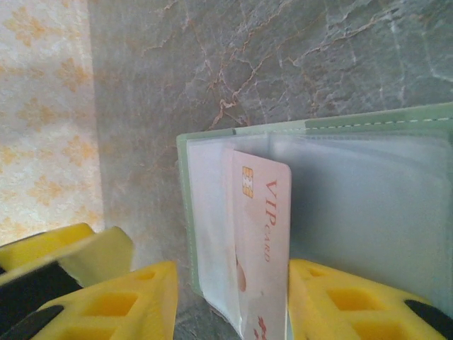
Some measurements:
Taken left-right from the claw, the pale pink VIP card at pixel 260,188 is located 1.1 centimetres to the right.
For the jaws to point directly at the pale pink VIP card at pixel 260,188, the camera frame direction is up.
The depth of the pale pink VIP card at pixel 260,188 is 10.4 centimetres.
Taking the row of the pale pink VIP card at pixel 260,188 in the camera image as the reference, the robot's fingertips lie below it.
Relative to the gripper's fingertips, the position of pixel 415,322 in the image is lower.
